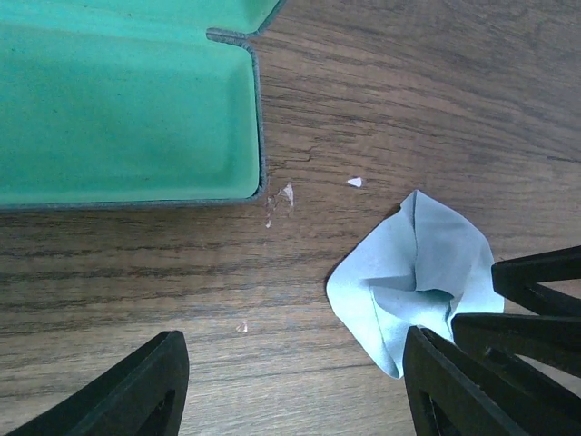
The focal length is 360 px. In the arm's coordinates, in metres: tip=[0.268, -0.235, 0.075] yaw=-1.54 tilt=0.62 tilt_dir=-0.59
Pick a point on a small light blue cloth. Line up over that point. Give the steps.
Small light blue cloth: pixel (418, 272)
Spot straight below the gripper: (238, 309)
Error right in the image ≈ 0.096 m
Error up in the image ≈ 0.012 m
Image right, in the arm's axes = (cos(yaw), sin(yaw)) = (cos(-1.54), sin(-1.54)) = (0.031, -1.000)
Image up, in the arm's axes = (-sin(yaw), cos(yaw)) = (1.000, 0.031)
Move = error right × image right + error up × image up = 0.096 × (0.031, -1.000) + 0.012 × (1.000, 0.031) = (0.015, -0.096) m
New position = tip + move = (0.268, -0.235) + (0.015, -0.096) = (0.283, -0.331) m
Distance to move = √(0.015² + (-0.096)²) = 0.097 m
Lined up before the move (within 0.02 m)? 0.097 ≥ 0.02, so no
